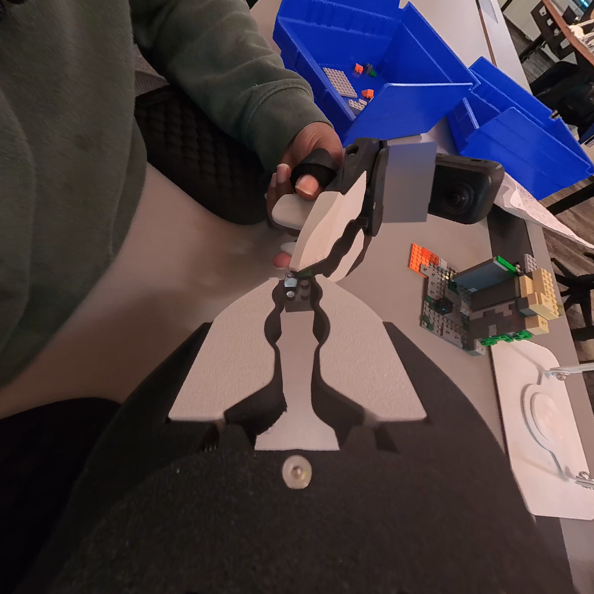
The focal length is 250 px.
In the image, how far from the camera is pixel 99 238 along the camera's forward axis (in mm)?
186

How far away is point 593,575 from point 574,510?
2.54 inches

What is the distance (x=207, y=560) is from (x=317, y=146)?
0.238 meters

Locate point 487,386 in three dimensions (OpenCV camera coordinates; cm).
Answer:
(25.9, 12.1, 33.8)

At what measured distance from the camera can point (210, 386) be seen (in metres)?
0.071

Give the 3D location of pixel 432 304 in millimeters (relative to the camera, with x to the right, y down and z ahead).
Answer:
(187, 10, 345)

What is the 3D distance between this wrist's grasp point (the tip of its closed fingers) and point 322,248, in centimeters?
2.7

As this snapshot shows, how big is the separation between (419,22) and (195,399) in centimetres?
71.2

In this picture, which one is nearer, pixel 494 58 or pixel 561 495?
pixel 561 495

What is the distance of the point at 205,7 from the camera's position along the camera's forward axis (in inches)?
9.26

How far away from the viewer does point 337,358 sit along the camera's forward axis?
8.0 centimetres

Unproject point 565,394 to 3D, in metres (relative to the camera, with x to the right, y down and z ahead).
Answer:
(0.420, 0.153, 0.390)

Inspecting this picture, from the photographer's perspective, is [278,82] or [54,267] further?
[278,82]

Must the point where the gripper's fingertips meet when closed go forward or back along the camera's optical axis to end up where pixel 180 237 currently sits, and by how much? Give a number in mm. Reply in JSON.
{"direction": "forward", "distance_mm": 101}

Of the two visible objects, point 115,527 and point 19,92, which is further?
point 19,92

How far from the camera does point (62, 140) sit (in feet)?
0.528

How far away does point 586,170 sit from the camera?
51.6cm

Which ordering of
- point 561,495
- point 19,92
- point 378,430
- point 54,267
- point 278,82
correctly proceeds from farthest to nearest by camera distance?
1. point 561,495
2. point 278,82
3. point 54,267
4. point 19,92
5. point 378,430

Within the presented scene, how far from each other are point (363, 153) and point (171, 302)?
0.633 feet

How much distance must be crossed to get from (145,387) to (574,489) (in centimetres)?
53.4

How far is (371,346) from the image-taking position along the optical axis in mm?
84

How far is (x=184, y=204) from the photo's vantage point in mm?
259

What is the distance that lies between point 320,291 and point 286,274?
4.1cm

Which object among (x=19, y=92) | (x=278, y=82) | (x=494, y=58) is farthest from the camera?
(x=494, y=58)

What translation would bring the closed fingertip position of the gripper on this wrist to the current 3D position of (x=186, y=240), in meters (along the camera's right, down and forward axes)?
(-0.109, -0.048, 0.103)

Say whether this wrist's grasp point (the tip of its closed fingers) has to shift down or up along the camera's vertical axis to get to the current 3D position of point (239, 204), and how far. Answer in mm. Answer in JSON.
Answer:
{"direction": "up", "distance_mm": 90}

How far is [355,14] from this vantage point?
42.1 centimetres
